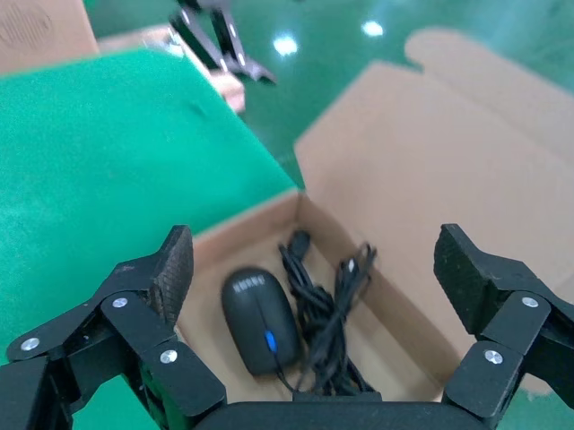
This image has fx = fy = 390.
<question>How far are the surface at (91, 157) and the surface at (45, 298) from each other? Answer in a sentence.</question>
<answer>As the crow flies, the surface at (91, 157) to the surface at (45, 298) is 7.8 inches.</answer>
<question>how far is it the surface at (247, 277) to the mouse at (258, 317)
Answer in a sentence.</question>
<answer>Measured point to point, the surface at (247, 277) and the mouse at (258, 317) are 1.6 inches apart.</answer>
<question>The surface at (91, 157) and the mouse at (258, 317): which of them is farther from the lens? Answer in a sentence.</question>
<answer>Of the surface at (91, 157) and the mouse at (258, 317), the more remote from the camera is the surface at (91, 157).</answer>
<question>If I drew a straight line from the surface at (423, 242) to the surface at (354, 260), how long would it be? Answer in a sentence.</question>
<answer>The distance from the surface at (423, 242) to the surface at (354, 260) is 2.7 inches.</answer>
